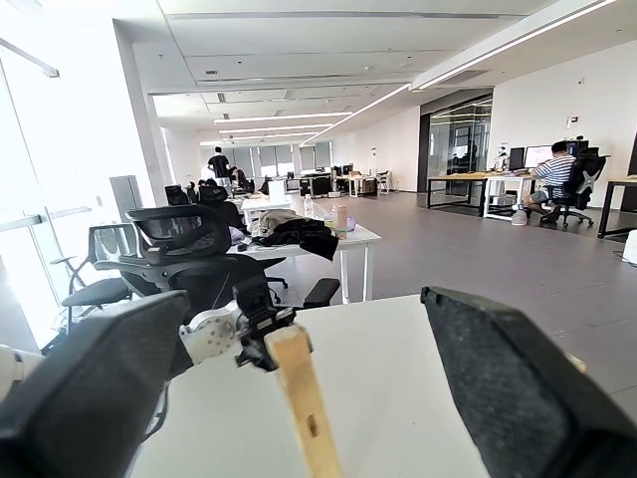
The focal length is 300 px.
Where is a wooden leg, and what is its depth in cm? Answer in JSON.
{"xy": [289, 344], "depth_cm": 29.6}
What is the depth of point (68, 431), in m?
0.059
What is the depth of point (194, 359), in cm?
40.3
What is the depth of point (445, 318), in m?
0.085
